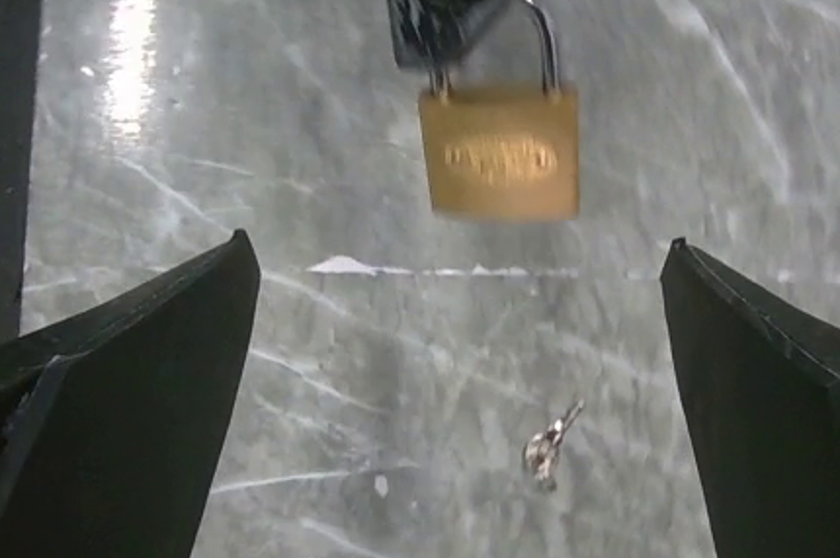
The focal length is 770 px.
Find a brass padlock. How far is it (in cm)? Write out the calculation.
Location: (501, 143)
Edge pixels: (418, 106), (577, 102)
Span in the image = sqrt((577 - 418)^2 + (106 - 102)^2) = 159 px
True span: about 3.6 cm
Depth = focal length * true span / span in the image = 770 * 3.6 / 159 = 17.4 cm
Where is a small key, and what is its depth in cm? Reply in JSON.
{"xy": [540, 455], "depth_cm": 31.5}
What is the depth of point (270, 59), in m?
0.301
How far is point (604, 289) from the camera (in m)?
0.325
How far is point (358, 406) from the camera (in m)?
0.301
